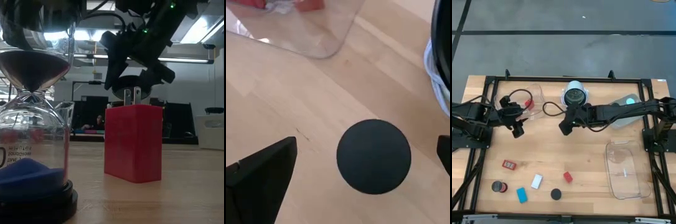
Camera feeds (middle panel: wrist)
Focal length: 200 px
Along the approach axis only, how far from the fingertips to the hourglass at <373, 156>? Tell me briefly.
Roughly 0.01 metres.
